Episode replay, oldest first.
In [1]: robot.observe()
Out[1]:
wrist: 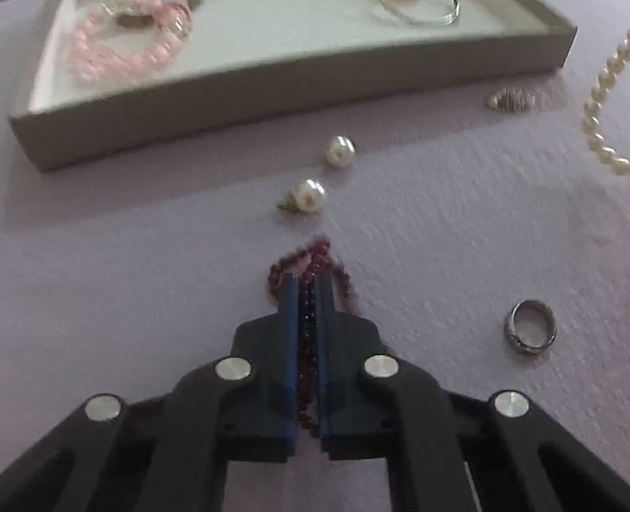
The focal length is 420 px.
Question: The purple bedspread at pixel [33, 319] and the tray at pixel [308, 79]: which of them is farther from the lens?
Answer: tray

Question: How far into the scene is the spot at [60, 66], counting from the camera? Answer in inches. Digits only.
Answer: 8

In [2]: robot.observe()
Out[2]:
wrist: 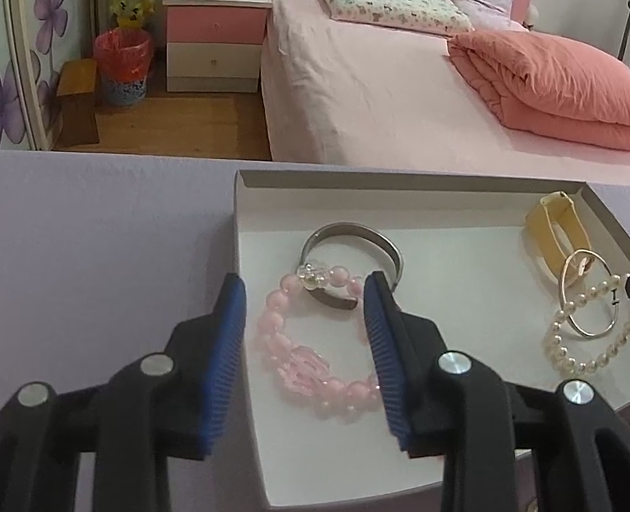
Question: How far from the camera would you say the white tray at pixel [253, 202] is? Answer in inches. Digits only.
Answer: 11

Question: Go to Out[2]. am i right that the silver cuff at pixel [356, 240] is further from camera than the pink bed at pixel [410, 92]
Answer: No

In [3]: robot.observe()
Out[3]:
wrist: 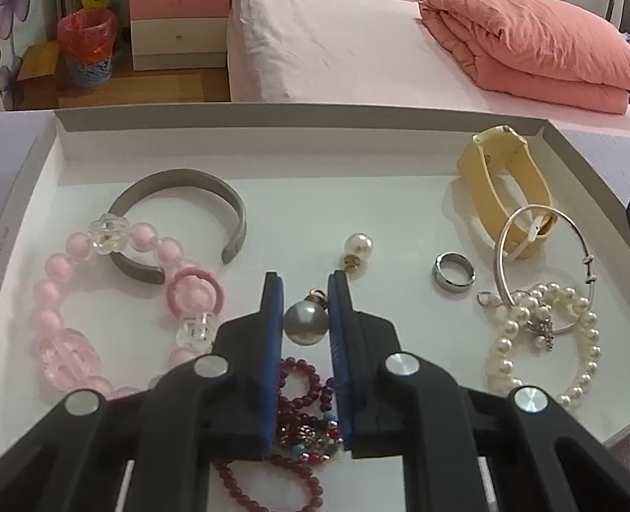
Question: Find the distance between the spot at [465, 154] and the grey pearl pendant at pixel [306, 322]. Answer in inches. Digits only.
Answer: 6

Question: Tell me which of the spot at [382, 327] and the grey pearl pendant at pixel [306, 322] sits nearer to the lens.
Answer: spot at [382, 327]

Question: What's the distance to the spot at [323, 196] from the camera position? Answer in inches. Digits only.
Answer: 9

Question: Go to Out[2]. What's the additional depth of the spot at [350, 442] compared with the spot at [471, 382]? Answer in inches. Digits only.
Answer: 5

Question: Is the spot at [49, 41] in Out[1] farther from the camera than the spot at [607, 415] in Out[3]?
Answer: Yes

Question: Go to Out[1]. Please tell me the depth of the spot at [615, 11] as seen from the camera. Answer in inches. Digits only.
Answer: 13

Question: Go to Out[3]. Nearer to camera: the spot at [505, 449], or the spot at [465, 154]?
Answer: spot at [505, 449]

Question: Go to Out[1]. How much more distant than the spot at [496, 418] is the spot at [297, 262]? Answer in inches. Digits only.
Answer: 3

